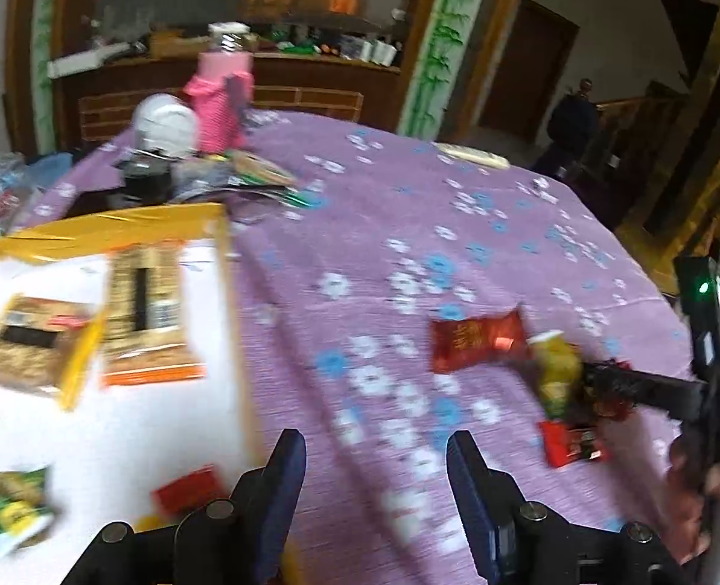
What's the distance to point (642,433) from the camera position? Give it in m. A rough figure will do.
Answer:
0.24 metres.
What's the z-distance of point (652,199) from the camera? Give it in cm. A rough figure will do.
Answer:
169 centimetres, roughly.
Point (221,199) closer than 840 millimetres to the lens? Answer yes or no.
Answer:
yes
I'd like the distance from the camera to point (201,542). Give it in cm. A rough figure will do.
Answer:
I'd say 6 centimetres.
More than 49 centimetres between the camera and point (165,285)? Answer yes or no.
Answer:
no
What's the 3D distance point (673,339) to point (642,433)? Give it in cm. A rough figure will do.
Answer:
Approximately 22 centimetres.
